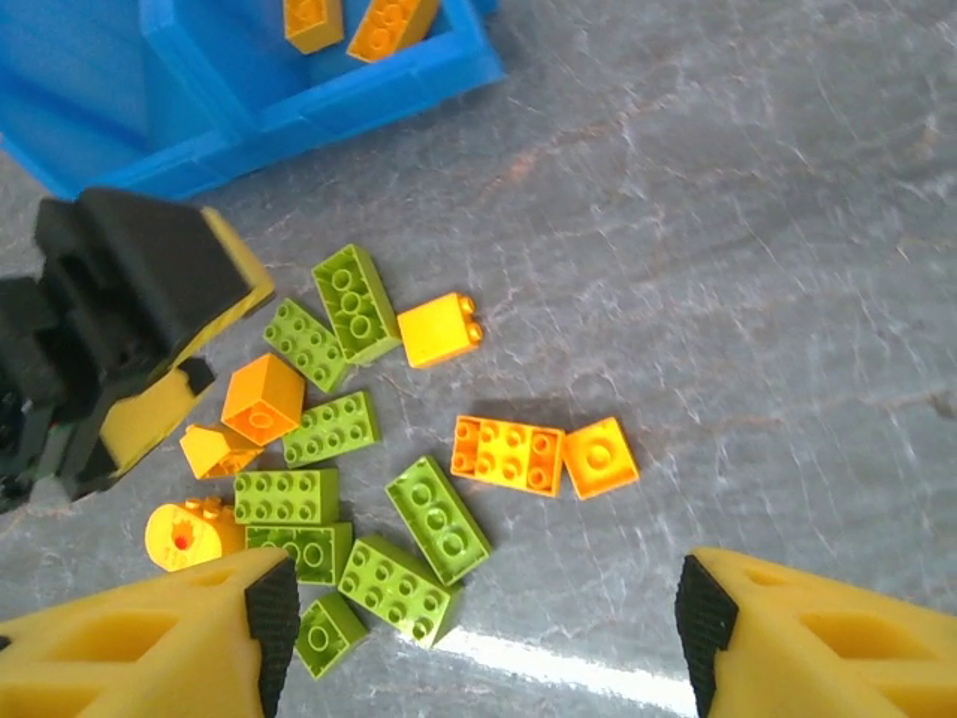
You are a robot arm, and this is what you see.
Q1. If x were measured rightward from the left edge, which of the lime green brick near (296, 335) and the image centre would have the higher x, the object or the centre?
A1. the centre

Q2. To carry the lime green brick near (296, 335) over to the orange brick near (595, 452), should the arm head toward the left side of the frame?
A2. no

